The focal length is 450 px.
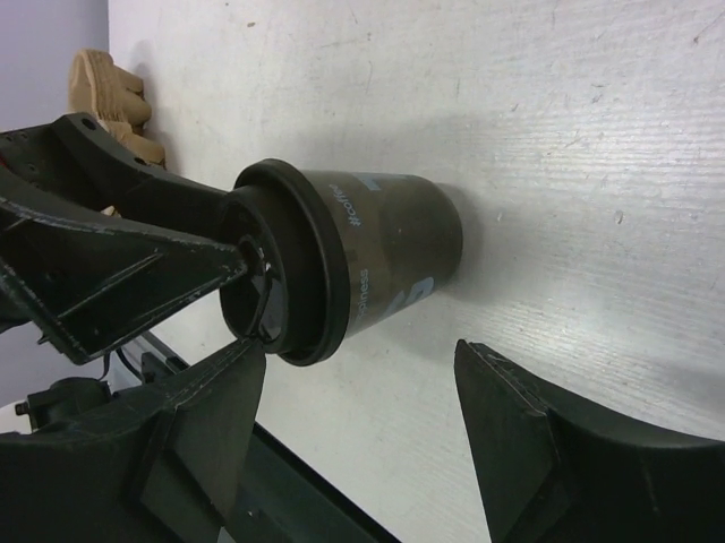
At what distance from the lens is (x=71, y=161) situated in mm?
233

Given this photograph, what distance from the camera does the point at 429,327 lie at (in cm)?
25.8

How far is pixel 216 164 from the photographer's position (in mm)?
429

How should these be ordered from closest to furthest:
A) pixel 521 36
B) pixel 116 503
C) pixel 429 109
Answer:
1. pixel 116 503
2. pixel 521 36
3. pixel 429 109

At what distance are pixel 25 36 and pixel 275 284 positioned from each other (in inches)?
26.64

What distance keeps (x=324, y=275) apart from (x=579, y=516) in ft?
0.361

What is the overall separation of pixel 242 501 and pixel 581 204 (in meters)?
0.418

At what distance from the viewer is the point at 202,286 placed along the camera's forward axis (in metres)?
0.194

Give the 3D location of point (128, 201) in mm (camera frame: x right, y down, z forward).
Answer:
(-125, -37, 240)

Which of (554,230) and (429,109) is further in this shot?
(429,109)

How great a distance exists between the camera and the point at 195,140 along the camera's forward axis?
460 mm

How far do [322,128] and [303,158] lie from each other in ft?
0.098

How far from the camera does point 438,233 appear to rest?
217 millimetres

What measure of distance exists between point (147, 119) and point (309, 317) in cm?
49.2

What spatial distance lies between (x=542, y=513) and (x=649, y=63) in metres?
0.172

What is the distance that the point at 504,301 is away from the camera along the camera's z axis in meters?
0.223

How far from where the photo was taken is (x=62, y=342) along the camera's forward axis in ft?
0.601

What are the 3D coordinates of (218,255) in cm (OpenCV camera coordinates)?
(-6.0, -0.6, 18.9)

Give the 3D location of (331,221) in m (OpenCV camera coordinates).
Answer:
(-0.011, -0.018, 0.167)

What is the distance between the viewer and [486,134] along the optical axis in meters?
0.223

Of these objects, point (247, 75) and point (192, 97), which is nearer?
point (247, 75)

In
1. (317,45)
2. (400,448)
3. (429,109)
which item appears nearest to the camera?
(429,109)

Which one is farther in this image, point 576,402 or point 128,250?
point 128,250
